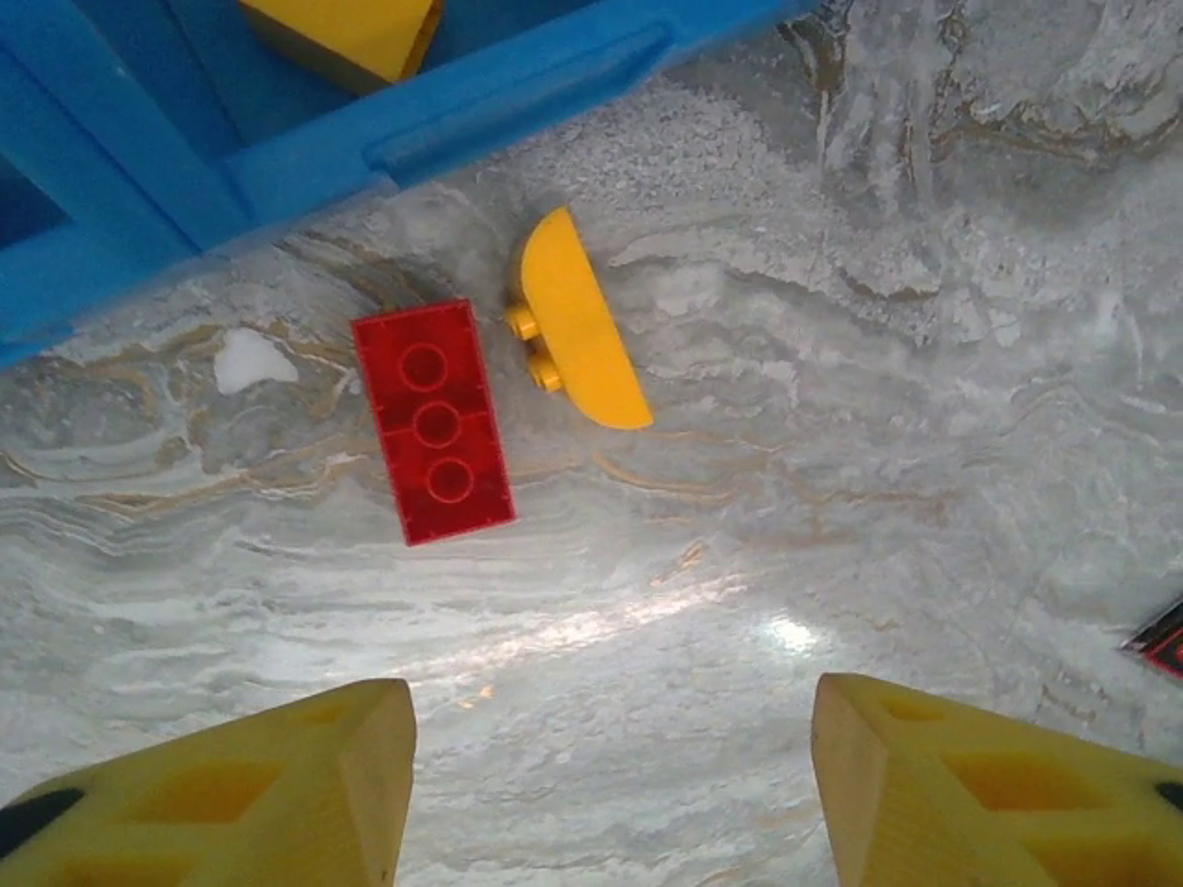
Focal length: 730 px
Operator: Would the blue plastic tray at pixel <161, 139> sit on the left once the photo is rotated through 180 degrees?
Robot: No
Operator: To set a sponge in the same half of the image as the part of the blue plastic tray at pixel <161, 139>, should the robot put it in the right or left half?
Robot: Left
